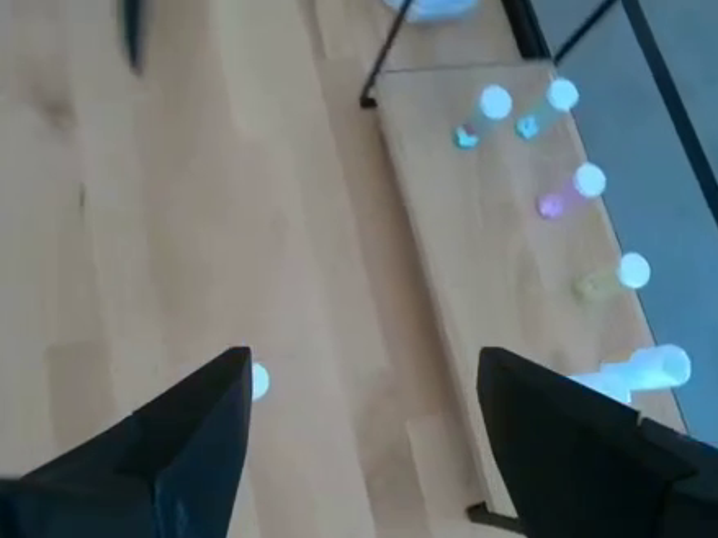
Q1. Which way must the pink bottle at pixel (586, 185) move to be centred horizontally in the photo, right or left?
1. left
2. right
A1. 1. left

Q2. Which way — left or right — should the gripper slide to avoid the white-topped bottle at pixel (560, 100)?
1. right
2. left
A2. 2. left

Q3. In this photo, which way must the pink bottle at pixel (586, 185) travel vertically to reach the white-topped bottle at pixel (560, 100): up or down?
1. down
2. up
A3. 2. up

